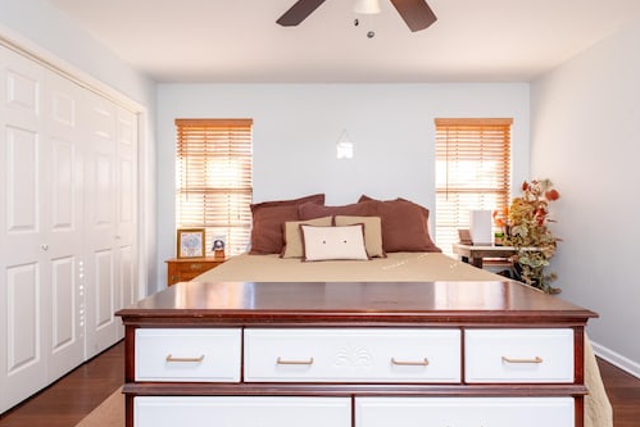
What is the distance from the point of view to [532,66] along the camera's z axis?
13.2 ft

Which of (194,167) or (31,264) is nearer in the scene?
(31,264)

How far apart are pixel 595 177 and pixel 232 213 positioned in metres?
3.27

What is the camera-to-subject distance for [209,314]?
133cm

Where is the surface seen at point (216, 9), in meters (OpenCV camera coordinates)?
(-0.67, -1.32, 2.92)

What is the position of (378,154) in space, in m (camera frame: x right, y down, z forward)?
(0.60, -0.60, 4.55)

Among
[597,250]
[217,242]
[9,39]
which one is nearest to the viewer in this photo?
[9,39]

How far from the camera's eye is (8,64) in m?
2.51

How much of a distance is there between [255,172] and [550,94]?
2.91m

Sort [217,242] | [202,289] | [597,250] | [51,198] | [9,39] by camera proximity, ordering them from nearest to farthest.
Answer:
1. [202,289]
2. [9,39]
3. [51,198]
4. [597,250]
5. [217,242]

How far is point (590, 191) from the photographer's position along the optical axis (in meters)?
3.57

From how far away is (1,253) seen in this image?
246 centimetres

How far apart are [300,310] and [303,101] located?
352 centimetres

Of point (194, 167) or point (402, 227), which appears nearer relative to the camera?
point (402, 227)

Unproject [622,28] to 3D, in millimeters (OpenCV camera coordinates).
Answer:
(2153, -1313, 3162)

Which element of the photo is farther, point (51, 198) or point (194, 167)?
point (194, 167)

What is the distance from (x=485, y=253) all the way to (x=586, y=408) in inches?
86.0

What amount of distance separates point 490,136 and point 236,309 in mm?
3973

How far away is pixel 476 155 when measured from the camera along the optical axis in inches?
182

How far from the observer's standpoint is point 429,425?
4.32ft

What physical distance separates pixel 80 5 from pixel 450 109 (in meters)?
3.31

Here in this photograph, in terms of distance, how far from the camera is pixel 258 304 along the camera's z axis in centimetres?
142

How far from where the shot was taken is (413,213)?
12.7ft
